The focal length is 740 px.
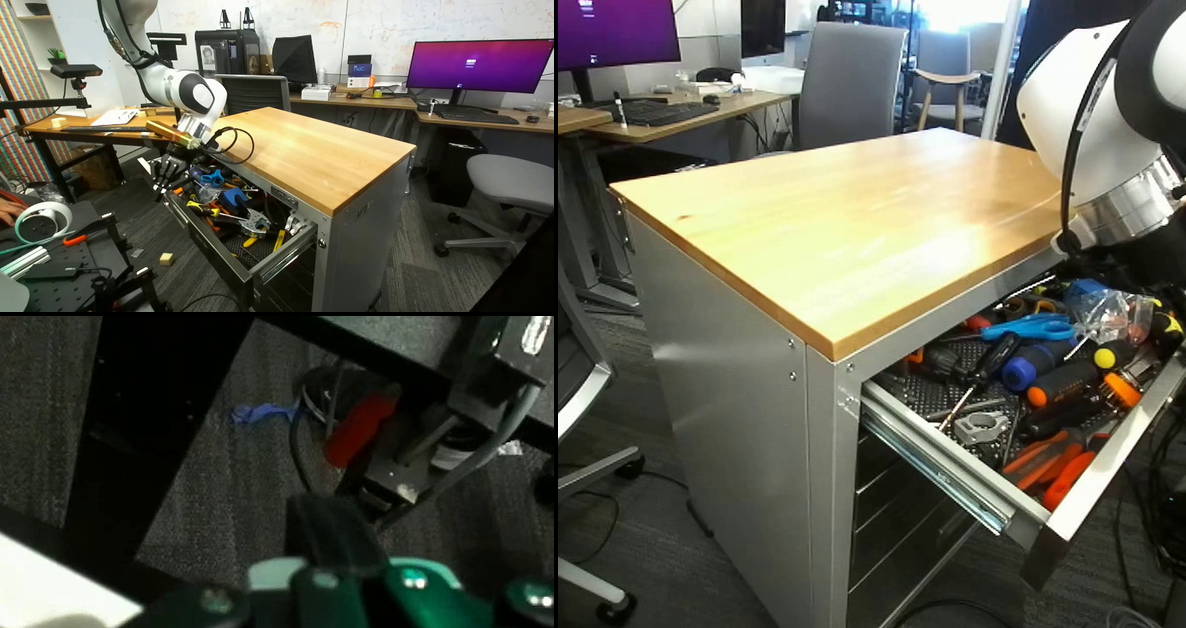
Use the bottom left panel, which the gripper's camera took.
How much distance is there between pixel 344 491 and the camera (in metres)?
0.36

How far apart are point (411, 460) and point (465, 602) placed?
0.681 feet

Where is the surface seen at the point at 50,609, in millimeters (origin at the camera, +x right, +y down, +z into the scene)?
(-39, 24, 125)

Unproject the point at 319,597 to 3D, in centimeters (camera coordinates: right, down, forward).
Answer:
(0.7, 2.1, 12.1)

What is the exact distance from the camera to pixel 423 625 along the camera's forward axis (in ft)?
0.37

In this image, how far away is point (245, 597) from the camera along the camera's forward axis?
12.2 cm

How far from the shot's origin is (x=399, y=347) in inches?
11.98

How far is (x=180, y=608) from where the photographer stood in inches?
4.54

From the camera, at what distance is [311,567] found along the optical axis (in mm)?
134

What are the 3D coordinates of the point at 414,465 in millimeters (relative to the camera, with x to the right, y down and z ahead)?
(59, -2, 329)

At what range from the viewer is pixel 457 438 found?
0.31 metres

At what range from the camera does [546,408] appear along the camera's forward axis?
0.32 meters

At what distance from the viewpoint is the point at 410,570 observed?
13.3cm
